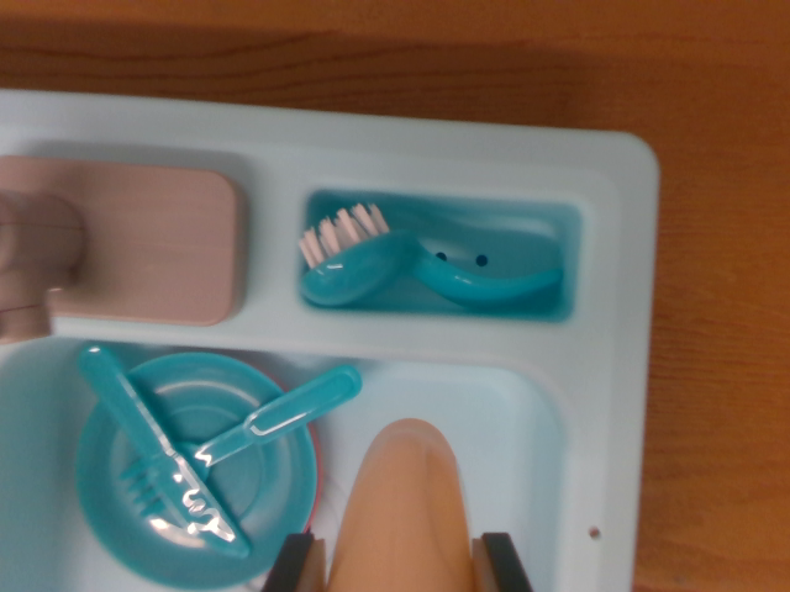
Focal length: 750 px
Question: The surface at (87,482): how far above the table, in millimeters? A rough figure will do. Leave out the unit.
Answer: 52

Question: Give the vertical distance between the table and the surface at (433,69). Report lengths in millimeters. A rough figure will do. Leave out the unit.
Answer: 0

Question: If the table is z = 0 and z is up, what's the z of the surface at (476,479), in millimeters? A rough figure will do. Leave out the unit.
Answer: 37

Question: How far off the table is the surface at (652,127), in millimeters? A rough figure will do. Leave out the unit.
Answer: 0

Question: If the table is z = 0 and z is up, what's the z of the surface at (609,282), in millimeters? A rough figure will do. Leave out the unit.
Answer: 98

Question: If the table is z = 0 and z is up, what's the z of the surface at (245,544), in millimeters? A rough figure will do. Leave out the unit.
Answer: 51

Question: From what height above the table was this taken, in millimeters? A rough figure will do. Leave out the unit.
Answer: 350

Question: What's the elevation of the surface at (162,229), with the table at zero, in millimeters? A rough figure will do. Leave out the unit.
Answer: 114

